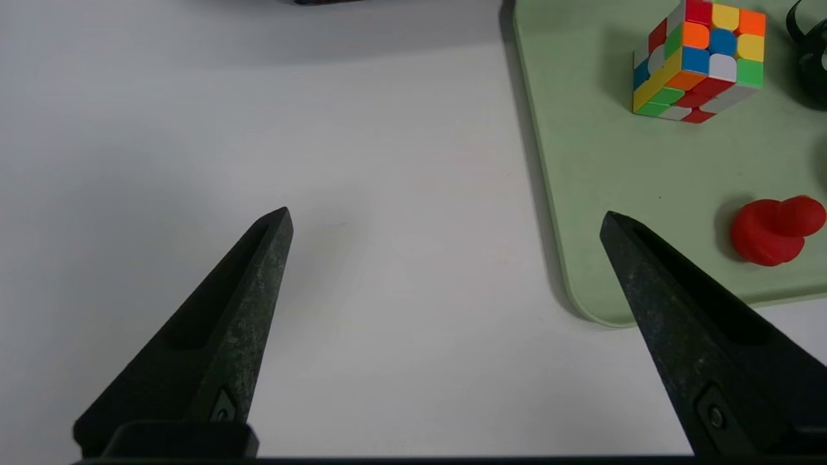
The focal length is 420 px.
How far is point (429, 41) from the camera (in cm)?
31.4
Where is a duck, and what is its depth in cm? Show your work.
Pixel: (772, 230)
Opposite edges: (776, 200), (782, 263)
Size in the image = √((782 - 776)² + (263 - 200)²) = 63 px
Actual size ≈ 4.2 cm
Distance from the camera = focal length · actual size / size in the image = 420 · 4.2 / 63 = 28.0 cm
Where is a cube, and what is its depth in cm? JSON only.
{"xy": [701, 61], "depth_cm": 26.2}
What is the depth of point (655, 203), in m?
0.301
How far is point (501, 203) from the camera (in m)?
0.294
